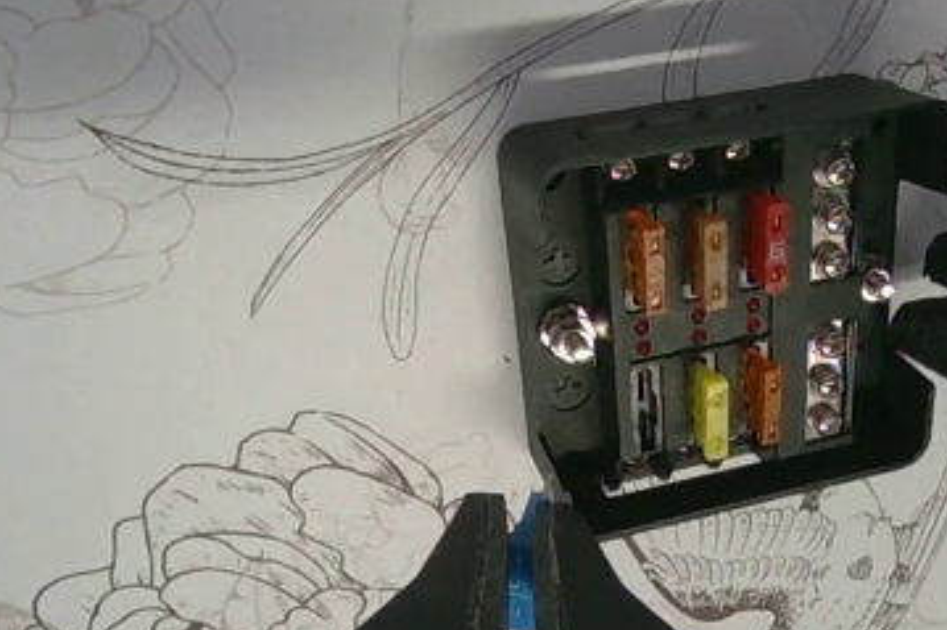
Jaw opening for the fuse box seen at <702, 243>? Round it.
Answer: Maybe 8cm.
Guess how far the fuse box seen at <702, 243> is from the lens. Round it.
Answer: It's roughly 20cm from the lens.
